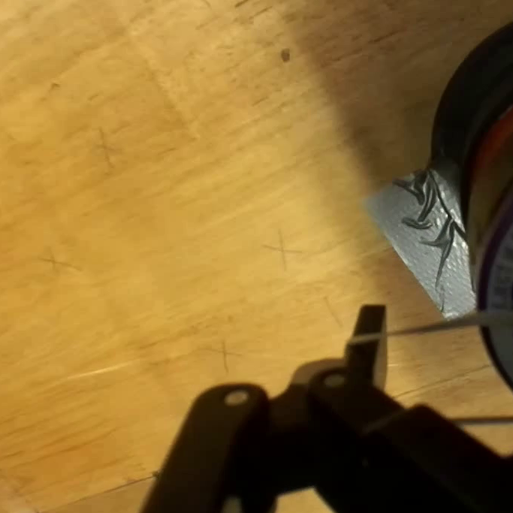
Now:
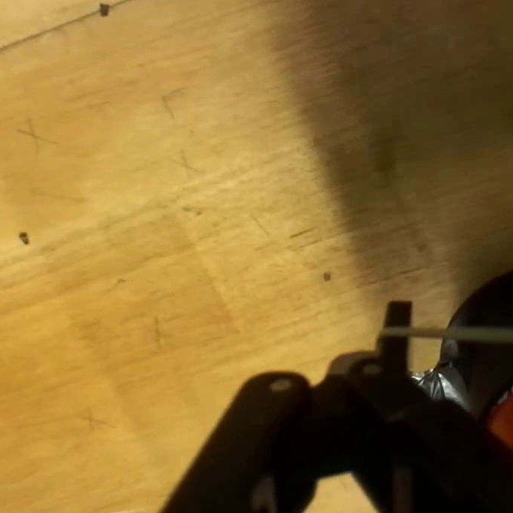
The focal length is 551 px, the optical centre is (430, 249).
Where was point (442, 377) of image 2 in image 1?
[435, 174]
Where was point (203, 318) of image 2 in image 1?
[153, 125]
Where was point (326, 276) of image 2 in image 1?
[284, 56]
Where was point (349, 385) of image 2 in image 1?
on the gripper
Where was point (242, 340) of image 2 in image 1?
[201, 150]
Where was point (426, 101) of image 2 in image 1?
out of view
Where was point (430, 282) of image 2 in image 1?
[409, 51]
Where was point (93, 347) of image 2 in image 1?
[41, 173]
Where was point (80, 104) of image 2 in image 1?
out of view
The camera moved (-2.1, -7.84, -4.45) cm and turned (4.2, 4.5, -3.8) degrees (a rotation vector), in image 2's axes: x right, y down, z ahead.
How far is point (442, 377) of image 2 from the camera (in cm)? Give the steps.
Same point in image 1: (435, 174)
Lens distortion: small
With the camera's turn undone = (435, 174) rotated by (-4.2, -4.5, 3.8) degrees = (395, 214)
Disparity in y = 214 − 377 = -163 px
Pixels from centre = 214 − 249 = -35 px
Depth = (focal length × move down − pixels from centre × move ahead) ÷ disparity = (551 × (-7.84) − (-35) × (-4.45)) ÷ (-163) = (-4319.84 − 155.75) ÷ (-163) = -4475.59 ÷ (-163) = 27.5 cm
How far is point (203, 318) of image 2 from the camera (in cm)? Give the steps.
Same point in image 1: (153, 125)
Lens distortion: small
With the camera's turn undone = (153, 125) rotated by (-4.2, -4.5, 3.8) degrees = (109, 142)
Disparity in y = 142 − 318 = -176 px
Pixels from centre = 142 − 249 = -107 px
Depth = (focal length × move down − pixels from centre × move ahead) ÷ disparity = (551 × (-7.84) − (-107) × (-4.45)) ÷ (-176) = (-4319.84 − 476.15) ÷ (-176) = -4795.99 ÷ (-176) = 27.2 cm
